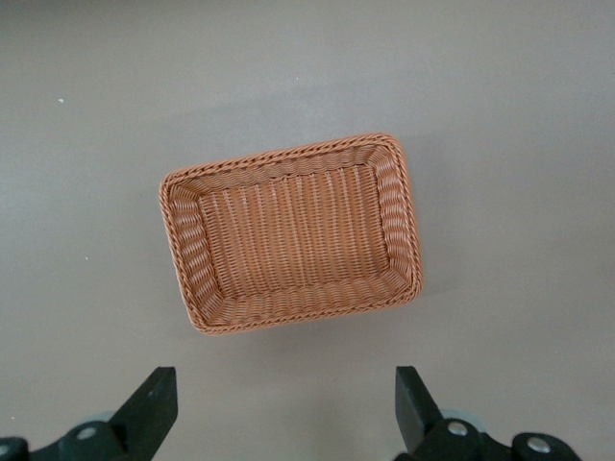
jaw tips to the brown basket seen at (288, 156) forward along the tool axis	0.36 m
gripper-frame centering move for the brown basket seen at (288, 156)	0.02 m left and 0.14 m up
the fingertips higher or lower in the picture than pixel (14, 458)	higher
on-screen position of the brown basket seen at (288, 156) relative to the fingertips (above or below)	above
